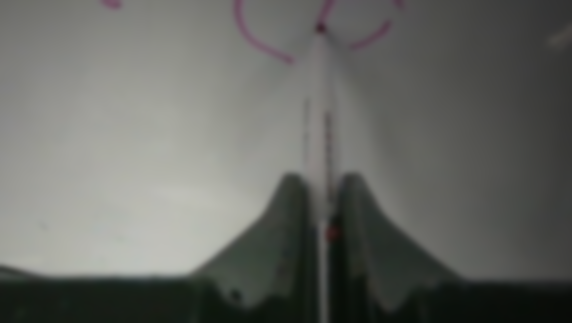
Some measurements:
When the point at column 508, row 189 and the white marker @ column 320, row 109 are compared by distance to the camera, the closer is the white marker @ column 320, row 109.
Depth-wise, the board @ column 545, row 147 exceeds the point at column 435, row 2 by twenty-six millimetres.
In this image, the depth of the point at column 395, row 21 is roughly one hundred seventy-four millimetres.
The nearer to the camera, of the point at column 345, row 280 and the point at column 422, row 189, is the point at column 345, row 280.
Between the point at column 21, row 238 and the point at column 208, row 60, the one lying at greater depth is the point at column 21, row 238.
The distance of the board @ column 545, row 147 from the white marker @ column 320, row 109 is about one hundred one millimetres.
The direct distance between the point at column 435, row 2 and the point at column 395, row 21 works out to fifteen millimetres.
